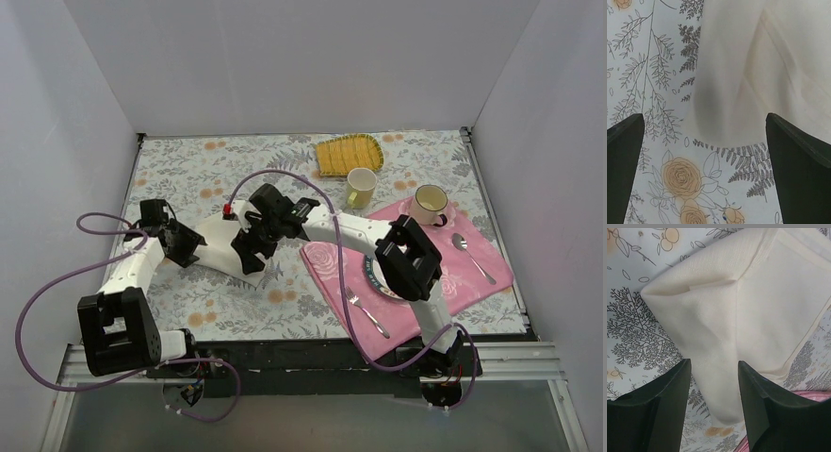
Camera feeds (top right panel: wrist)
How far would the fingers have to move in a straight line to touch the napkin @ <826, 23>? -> Something like 4.5 inches.
